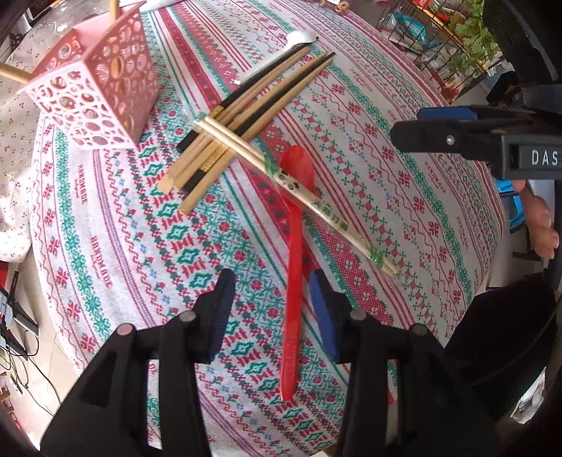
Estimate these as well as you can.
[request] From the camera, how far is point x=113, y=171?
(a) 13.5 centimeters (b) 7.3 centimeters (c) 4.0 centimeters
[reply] a
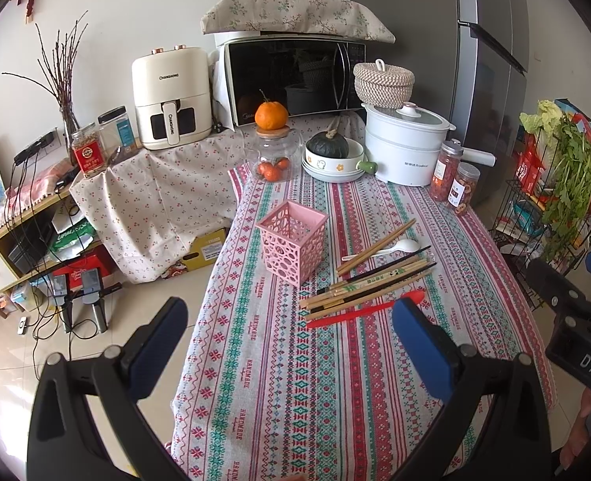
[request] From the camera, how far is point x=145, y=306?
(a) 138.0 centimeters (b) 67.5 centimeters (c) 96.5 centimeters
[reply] b
